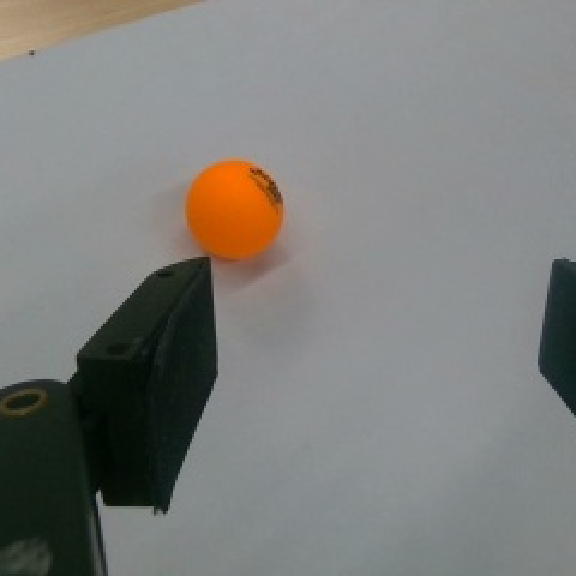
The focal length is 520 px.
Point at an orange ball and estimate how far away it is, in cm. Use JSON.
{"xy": [231, 202], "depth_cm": 20.0}
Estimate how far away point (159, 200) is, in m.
0.234
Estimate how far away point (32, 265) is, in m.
0.206
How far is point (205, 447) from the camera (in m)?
0.185
